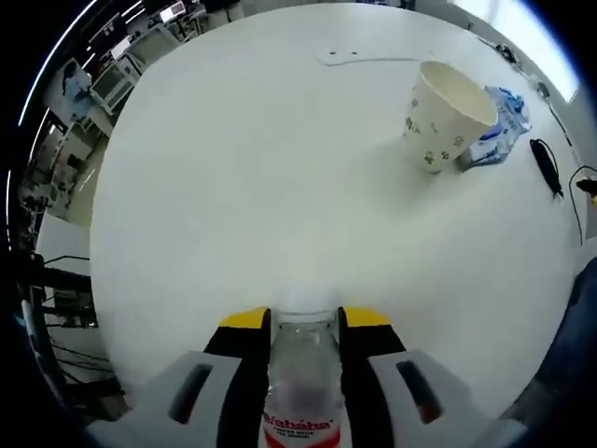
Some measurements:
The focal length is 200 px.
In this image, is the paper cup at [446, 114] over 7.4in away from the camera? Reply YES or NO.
NO
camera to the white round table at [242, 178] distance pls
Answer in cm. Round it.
16
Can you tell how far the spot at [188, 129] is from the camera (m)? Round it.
0.20
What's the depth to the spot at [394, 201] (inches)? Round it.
6
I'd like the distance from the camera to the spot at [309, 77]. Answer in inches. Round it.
8
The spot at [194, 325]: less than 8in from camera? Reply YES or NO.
YES
